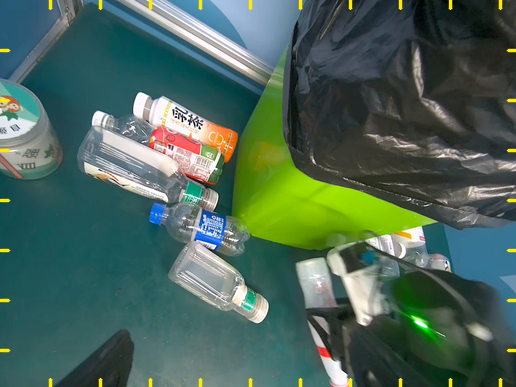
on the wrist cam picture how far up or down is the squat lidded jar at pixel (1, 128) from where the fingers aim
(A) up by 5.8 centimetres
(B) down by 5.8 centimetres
A
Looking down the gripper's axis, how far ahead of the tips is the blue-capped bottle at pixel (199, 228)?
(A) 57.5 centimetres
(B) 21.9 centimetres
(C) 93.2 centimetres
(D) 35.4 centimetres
B
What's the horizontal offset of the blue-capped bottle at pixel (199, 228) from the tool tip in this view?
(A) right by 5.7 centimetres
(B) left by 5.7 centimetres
B
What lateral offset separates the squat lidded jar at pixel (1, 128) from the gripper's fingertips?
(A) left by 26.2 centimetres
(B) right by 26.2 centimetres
A
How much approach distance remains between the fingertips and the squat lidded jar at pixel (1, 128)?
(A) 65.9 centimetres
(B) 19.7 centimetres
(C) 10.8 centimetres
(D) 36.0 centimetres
B
